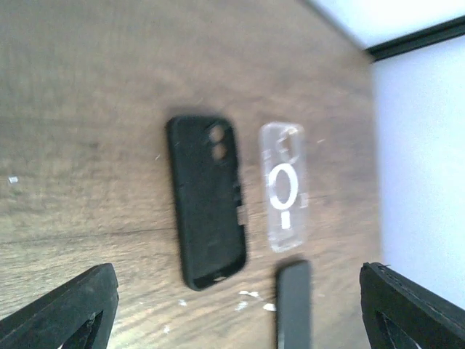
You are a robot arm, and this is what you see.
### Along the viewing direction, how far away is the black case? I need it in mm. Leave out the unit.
263

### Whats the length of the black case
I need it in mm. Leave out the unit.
154

